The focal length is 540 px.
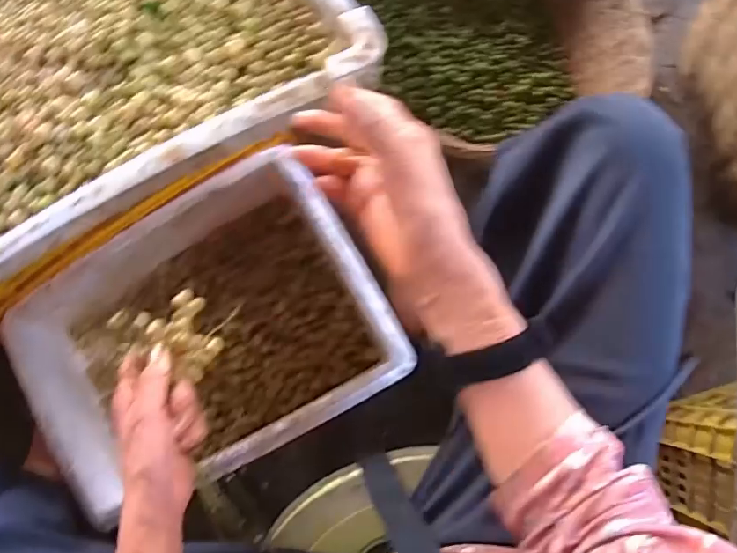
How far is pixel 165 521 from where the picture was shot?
34.3cm

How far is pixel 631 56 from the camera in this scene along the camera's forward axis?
74.6 centimetres

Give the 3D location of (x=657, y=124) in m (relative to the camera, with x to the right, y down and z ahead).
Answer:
(0.217, -0.115, 0.351)

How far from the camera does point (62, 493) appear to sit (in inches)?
20.52

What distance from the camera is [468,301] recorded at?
32.9cm

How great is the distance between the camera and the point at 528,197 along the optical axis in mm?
392

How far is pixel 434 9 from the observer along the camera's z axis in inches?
32.88

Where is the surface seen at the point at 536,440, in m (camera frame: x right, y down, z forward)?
(0.111, 0.103, 0.327)

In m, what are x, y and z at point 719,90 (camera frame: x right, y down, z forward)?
(0.544, -0.289, 0.666)

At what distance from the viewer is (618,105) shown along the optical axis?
348 millimetres

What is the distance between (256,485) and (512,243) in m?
0.571

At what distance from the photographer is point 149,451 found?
0.343 m

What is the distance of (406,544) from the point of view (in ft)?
1.201

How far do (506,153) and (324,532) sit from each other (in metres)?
0.385
